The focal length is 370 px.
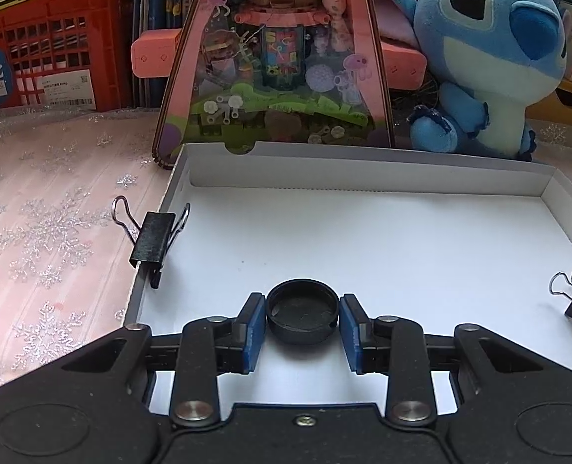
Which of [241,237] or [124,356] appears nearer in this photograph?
[124,356]

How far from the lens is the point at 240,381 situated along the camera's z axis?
0.15 m

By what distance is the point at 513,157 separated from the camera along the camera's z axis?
26.1 centimetres

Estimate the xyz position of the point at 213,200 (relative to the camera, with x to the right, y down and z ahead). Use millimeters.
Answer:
(-47, -20, 237)

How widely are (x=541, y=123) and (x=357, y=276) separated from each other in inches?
12.63

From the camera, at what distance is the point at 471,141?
25.3 centimetres

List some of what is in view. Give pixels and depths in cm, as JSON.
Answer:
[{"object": "blue Stitch plush", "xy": [486, 49], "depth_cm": 21.2}, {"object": "shallow white box", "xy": [407, 248], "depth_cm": 21.9}, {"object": "pink triangular toy house", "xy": [277, 49], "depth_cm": 23.2}, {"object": "red crate", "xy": [34, 54], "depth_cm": 27.6}, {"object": "round black cap", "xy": [302, 317], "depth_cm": 16.5}]

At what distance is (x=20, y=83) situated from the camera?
0.971ft

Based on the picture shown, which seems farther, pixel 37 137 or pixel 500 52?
pixel 37 137

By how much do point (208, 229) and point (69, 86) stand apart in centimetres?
23.8

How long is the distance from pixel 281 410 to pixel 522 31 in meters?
0.28

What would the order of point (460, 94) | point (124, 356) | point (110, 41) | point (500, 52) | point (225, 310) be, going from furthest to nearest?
point (110, 41) > point (460, 94) > point (500, 52) > point (225, 310) > point (124, 356)

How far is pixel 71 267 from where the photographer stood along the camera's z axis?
0.614 ft

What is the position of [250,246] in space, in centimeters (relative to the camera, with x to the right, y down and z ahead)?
(-2.0, 0.8, 21.2)

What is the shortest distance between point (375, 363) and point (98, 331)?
13.2 centimetres

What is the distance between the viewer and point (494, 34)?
20.3 cm

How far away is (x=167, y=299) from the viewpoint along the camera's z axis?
17.5cm

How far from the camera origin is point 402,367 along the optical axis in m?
0.08
